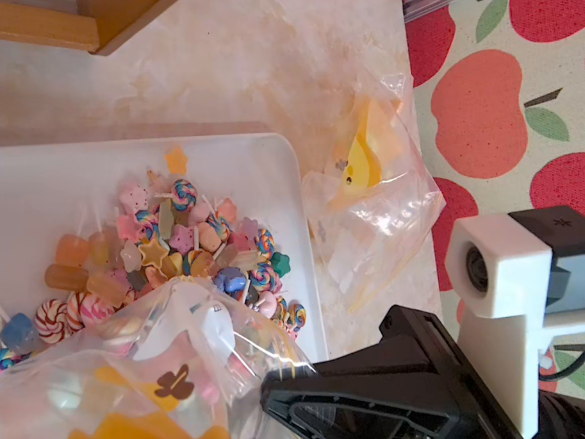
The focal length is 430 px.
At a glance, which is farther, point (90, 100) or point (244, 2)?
point (244, 2)

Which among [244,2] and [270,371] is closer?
[270,371]

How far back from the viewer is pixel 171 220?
12.71 inches

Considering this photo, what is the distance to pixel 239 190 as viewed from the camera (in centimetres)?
40.4

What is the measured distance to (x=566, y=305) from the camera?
0.194 meters

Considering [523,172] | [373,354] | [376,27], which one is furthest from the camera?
[523,172]

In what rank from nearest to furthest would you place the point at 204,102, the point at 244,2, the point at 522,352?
the point at 522,352 → the point at 204,102 → the point at 244,2

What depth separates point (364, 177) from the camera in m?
0.431

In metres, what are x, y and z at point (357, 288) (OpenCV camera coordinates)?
(0.071, 0.076, 0.538)

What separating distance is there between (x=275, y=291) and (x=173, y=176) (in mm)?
143

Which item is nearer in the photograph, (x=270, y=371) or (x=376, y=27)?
(x=270, y=371)

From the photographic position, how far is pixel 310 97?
51.6cm

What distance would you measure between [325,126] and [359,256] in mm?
150

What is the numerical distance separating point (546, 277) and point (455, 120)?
0.649 meters

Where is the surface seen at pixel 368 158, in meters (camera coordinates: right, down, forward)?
(0.065, -0.053, 0.425)

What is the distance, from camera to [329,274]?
51.5cm

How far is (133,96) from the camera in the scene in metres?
0.324

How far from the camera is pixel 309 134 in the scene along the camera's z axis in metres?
0.509

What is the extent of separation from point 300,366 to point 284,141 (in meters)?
0.280

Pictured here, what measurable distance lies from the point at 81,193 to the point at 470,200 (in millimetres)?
664

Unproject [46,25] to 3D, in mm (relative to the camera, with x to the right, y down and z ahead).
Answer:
(-158, -117, 251)

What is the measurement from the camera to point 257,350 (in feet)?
0.662

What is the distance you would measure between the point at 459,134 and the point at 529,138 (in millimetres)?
95
